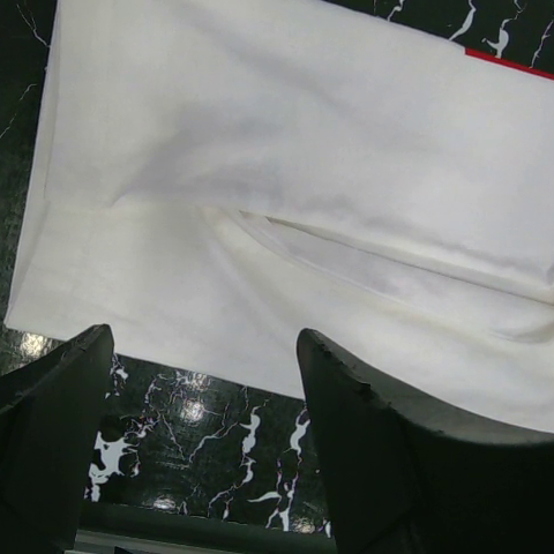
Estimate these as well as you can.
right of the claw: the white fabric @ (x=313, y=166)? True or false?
true

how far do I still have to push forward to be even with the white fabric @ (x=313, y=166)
5.5 inches

